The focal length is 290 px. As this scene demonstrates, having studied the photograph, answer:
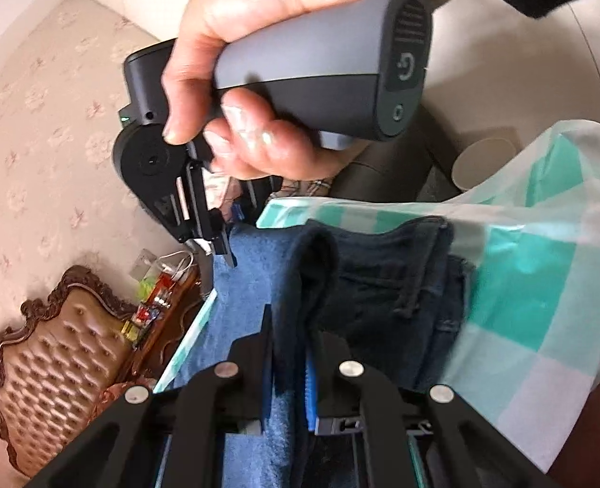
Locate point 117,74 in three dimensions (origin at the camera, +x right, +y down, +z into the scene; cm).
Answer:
(-103.6, -97.0, 123.2)

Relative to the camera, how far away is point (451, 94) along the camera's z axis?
737 millimetres

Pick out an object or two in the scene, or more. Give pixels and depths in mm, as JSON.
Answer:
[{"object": "pants", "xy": [388, 280], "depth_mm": 150}]

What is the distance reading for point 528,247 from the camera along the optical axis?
0.388ft

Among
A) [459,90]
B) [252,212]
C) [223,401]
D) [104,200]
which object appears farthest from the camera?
[104,200]

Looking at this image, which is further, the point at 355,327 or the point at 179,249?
the point at 179,249

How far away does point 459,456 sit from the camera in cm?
4.5

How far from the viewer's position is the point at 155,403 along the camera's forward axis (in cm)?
6.4

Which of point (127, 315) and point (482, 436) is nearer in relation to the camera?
point (482, 436)

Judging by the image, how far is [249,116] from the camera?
87 mm

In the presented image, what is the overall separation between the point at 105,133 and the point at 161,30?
2.171ft

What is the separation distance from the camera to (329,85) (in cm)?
7.0

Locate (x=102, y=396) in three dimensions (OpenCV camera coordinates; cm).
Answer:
(-106.9, 83.8, 116.9)

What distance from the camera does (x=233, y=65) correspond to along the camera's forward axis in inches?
3.30

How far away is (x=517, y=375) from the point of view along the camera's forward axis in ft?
0.302

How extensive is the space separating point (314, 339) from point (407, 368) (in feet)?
0.179

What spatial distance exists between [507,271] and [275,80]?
13.8cm

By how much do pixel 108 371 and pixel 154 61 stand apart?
69.90 inches
